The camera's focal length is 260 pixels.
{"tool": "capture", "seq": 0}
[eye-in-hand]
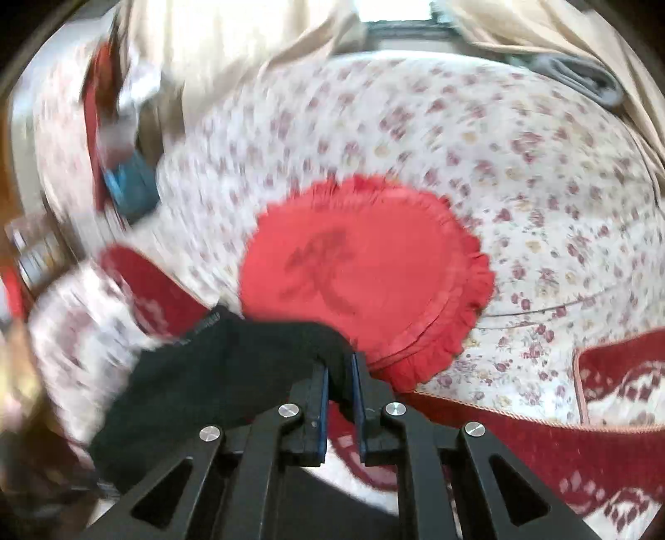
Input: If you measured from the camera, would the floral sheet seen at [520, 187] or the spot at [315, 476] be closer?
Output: the spot at [315, 476]
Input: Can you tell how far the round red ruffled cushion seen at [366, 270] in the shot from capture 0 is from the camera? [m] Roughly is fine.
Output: 0.33 m
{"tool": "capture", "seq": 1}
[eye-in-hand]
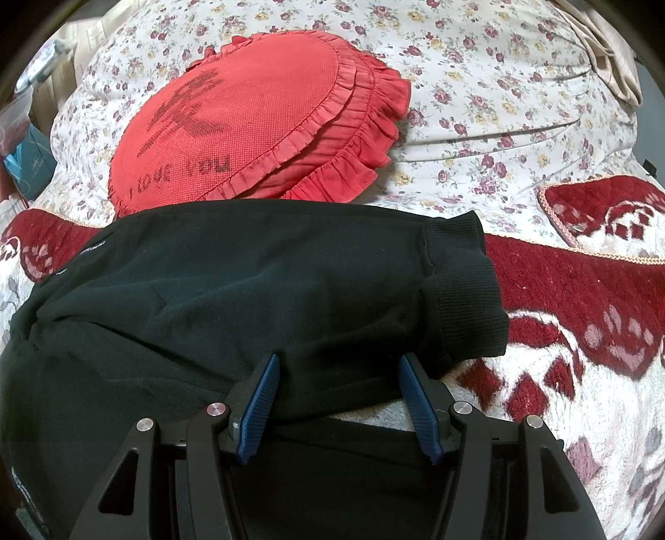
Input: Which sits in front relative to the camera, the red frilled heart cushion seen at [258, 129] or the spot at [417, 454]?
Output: the spot at [417, 454]
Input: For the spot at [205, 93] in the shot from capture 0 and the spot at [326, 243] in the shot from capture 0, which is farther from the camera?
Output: the spot at [205, 93] in the shot from capture 0
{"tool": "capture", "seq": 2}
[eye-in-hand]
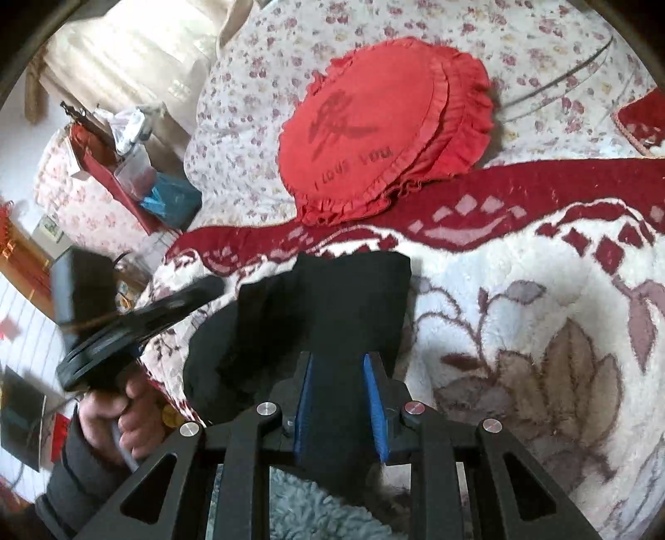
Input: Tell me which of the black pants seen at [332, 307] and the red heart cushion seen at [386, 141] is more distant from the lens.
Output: the red heart cushion
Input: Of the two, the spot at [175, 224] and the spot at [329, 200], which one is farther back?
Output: the spot at [175, 224]
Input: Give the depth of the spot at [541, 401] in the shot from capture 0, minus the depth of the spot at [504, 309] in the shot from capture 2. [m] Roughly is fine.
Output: 0.12 m
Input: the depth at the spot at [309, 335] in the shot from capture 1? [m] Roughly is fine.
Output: 0.12 m
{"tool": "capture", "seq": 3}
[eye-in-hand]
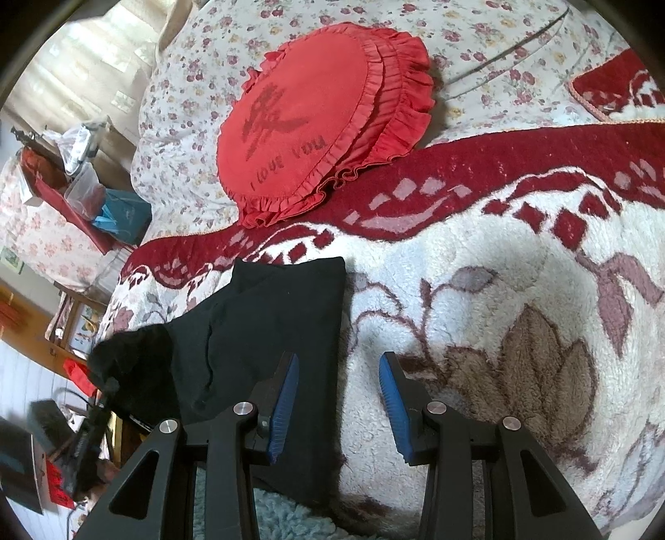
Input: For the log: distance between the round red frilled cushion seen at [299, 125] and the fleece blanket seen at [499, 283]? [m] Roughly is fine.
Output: 0.30 m
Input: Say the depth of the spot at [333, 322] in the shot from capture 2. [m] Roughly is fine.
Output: 0.20 m
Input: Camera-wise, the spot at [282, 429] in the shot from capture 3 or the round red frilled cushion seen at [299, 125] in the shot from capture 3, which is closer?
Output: the spot at [282, 429] in the shot from capture 3
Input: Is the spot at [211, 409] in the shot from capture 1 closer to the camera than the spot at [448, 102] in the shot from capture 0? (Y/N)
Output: Y
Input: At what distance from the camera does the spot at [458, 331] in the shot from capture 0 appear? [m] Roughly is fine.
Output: 0.32 m
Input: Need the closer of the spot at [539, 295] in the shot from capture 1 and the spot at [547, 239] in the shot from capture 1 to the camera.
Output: the spot at [539, 295] in the shot from capture 1
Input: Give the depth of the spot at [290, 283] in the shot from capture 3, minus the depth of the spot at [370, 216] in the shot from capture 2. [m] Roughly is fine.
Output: -0.09 m
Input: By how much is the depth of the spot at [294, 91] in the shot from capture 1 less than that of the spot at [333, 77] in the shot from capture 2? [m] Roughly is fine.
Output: 0.14 m
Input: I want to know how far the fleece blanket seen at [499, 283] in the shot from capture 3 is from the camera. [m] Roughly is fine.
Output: 0.13 m
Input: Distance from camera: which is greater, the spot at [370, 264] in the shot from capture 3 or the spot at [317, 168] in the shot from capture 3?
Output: the spot at [317, 168] in the shot from capture 3
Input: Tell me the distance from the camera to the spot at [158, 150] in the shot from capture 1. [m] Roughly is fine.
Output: 0.19 m
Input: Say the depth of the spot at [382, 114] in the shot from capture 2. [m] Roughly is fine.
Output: 0.28 m
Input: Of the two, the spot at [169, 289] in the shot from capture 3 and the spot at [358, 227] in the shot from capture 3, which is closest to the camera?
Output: the spot at [358, 227] in the shot from capture 3
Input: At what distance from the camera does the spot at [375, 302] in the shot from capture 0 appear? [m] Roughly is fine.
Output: 0.32 m
